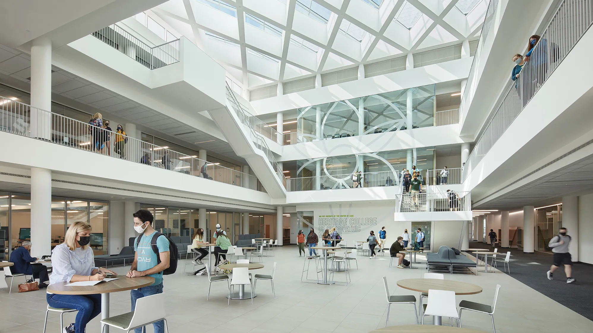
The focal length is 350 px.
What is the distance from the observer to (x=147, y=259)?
4.39 m

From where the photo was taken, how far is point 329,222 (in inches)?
1054

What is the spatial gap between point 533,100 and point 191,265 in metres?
13.5

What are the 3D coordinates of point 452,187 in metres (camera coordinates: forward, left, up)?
(21.58, -9.51, -1.27)

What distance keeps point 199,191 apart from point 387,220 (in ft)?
45.0

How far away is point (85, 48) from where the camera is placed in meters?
11.7

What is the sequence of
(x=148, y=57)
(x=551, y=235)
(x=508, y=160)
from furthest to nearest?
(x=551, y=235) → (x=148, y=57) → (x=508, y=160)

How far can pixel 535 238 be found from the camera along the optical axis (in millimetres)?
24500

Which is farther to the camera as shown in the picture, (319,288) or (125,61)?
(125,61)

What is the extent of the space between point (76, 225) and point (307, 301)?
17.6 ft

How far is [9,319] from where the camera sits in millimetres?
6449

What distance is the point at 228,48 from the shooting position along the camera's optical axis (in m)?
25.0

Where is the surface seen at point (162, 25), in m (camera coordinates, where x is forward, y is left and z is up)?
(21.02, 7.97, 8.43)

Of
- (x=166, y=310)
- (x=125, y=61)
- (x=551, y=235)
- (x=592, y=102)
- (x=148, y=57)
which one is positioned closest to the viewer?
(x=592, y=102)

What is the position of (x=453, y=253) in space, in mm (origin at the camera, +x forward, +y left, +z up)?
(13023, -5794, -3198)

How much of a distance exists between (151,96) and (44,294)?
9091 millimetres

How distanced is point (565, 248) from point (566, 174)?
115 inches

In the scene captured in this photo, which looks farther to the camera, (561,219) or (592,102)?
(561,219)

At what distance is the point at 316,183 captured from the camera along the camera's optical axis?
25.7m

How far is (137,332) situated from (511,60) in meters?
13.2

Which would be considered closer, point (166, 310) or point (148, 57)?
point (166, 310)

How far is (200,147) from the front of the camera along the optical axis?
76.3ft

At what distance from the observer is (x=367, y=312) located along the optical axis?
23.4 ft
